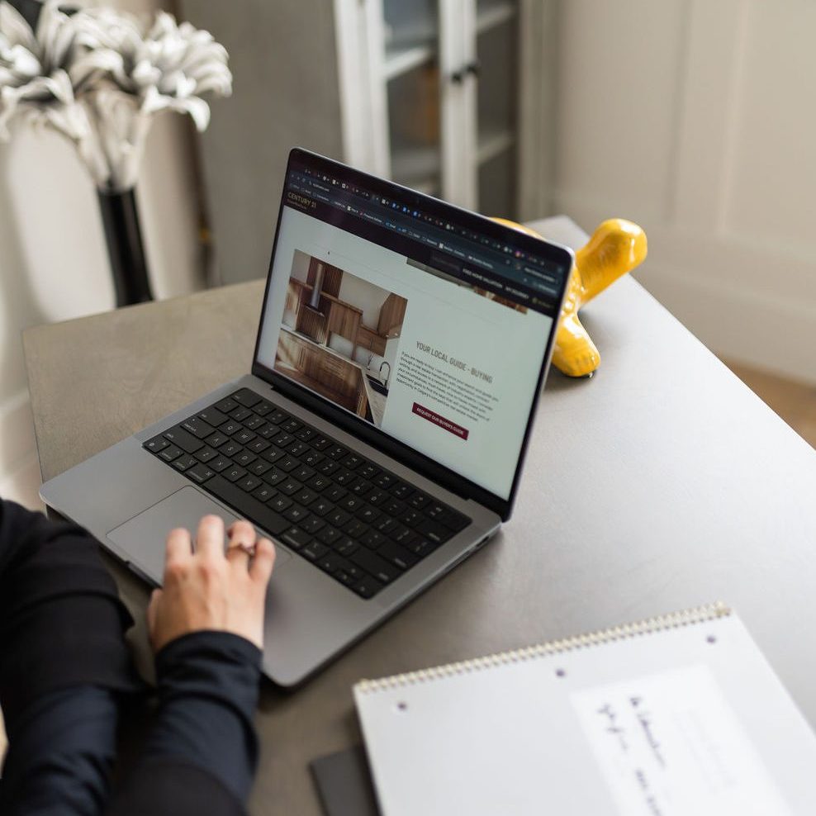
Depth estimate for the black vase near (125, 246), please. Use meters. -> 1.992
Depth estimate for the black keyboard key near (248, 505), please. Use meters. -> 1.210
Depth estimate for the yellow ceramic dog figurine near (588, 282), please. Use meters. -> 1.448
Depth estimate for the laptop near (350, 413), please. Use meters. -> 1.272
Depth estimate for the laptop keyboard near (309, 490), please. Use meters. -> 1.216
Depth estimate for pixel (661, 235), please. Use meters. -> 2.690
